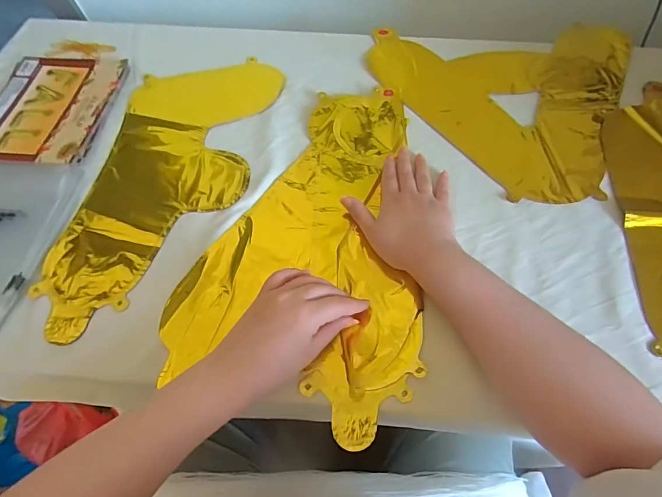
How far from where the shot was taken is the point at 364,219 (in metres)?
0.43

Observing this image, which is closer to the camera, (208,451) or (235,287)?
(235,287)

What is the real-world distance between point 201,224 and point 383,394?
284 millimetres

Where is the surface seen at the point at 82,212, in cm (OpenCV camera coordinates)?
(-29.9, -4.4, 49.3)

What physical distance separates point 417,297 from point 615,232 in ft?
0.81

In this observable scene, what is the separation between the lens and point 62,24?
68.9 centimetres

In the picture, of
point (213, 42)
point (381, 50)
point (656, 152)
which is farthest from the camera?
point (213, 42)

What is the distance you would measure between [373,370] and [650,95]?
1.795ft

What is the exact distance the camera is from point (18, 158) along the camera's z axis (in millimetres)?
541

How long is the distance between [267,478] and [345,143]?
0.46m

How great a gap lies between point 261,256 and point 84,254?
0.20 metres

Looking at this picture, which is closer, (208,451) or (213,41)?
(208,451)

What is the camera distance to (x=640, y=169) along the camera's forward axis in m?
0.48

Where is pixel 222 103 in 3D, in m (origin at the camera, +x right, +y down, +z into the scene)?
(-0.155, -0.210, 0.571)

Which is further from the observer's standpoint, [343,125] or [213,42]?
[213,42]

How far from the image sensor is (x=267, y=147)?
1.704ft

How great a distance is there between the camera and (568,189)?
17.44 inches

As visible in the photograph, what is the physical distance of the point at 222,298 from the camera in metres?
0.42

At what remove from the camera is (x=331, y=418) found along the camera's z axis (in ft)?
1.17

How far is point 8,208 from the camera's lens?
49.9 centimetres

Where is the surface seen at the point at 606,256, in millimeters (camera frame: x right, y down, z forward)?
(308, 9, 404)

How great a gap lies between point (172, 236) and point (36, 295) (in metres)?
0.15

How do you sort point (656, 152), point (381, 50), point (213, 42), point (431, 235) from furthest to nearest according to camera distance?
point (213, 42)
point (381, 50)
point (656, 152)
point (431, 235)
